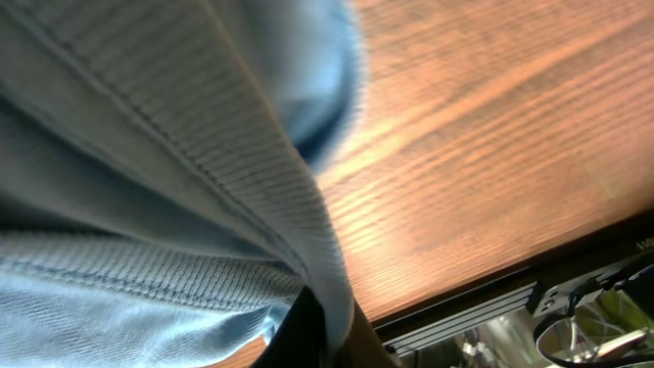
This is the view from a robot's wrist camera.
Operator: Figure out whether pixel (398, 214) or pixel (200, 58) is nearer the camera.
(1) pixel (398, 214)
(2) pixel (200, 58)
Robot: 2
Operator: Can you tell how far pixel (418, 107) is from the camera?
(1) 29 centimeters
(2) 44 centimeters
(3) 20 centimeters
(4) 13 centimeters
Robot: 4
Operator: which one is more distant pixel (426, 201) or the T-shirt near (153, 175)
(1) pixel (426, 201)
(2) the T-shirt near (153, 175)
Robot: 1
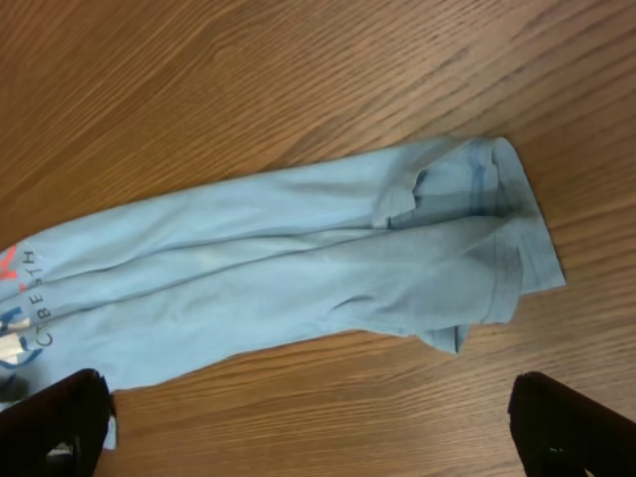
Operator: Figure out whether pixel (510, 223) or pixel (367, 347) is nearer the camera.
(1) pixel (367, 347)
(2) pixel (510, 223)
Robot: 2
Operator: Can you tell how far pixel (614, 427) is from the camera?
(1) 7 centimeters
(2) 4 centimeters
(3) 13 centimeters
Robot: 1
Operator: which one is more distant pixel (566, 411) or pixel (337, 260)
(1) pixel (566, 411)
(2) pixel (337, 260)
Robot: 2
